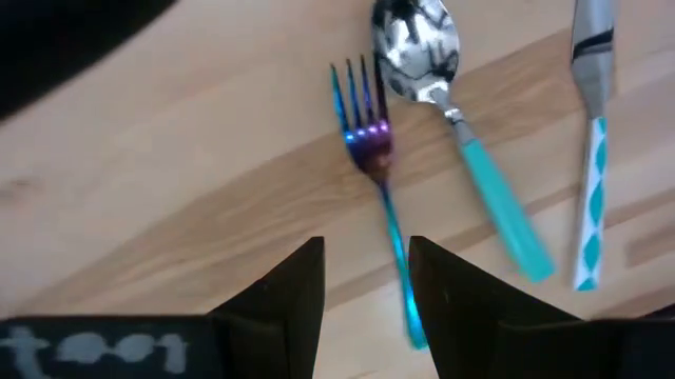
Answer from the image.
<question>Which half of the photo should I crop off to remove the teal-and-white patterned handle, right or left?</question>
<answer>right</answer>
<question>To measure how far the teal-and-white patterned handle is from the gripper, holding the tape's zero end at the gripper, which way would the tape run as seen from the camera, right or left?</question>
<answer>right</answer>
